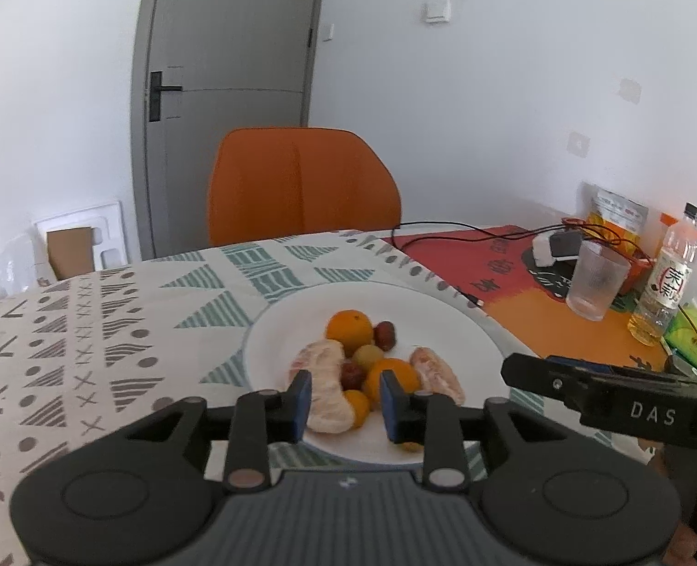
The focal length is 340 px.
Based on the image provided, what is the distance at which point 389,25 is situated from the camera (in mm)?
1020

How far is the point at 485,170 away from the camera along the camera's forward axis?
0.881 meters

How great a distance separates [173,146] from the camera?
4.368ft

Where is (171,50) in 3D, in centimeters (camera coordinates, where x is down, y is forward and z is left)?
(-103.8, 110.1, 77.6)

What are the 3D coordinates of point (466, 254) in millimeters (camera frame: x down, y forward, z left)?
(-51, 574, -207)

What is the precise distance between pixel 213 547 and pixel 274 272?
384mm

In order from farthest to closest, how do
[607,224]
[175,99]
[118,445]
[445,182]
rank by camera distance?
1. [175,99]
2. [445,182]
3. [607,224]
4. [118,445]

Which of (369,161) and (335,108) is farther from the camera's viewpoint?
(335,108)

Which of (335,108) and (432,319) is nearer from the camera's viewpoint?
(432,319)

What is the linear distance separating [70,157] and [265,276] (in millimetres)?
1416

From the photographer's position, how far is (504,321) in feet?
1.286

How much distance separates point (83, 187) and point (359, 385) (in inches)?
62.81

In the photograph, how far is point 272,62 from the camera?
139.3 cm

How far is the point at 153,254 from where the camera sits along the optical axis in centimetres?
149.3

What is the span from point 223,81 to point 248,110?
0.647ft

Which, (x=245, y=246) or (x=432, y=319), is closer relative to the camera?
(x=432, y=319)

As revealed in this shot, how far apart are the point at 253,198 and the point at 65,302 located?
447 mm

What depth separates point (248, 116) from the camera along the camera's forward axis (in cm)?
146.4

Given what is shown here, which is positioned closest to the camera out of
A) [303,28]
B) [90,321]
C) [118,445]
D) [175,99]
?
[118,445]

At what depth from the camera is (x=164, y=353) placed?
0.268 m

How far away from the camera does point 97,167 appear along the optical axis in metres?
1.165

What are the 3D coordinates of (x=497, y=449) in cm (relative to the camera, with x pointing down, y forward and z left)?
(4.1, 7.2, -3.7)

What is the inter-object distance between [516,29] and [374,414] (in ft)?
3.249
